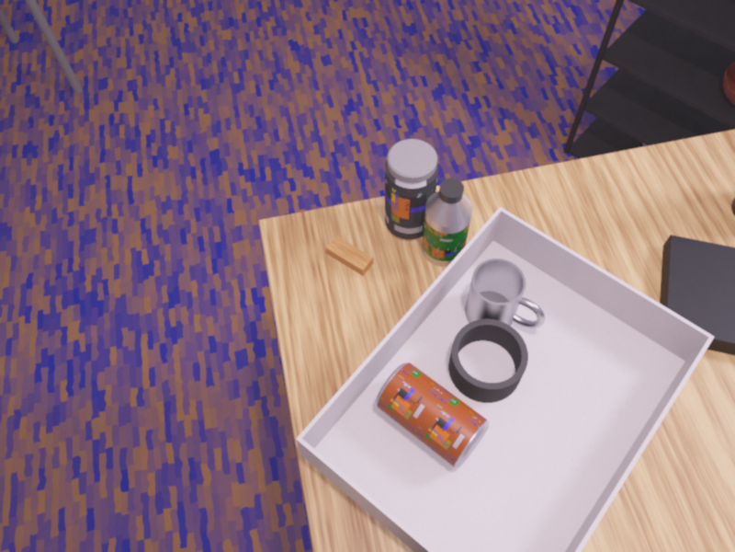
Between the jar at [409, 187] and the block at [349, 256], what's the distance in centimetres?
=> roughly 13.9 cm
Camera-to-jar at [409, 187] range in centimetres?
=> roughly 84.1 cm
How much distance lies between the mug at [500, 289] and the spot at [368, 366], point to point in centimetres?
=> roughly 21.9 cm
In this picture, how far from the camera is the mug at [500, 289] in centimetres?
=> roughly 88.7 cm
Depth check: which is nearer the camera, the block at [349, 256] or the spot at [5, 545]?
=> the block at [349, 256]
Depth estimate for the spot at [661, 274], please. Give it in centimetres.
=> roughly 90.9 cm
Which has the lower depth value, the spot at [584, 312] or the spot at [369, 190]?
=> the spot at [584, 312]
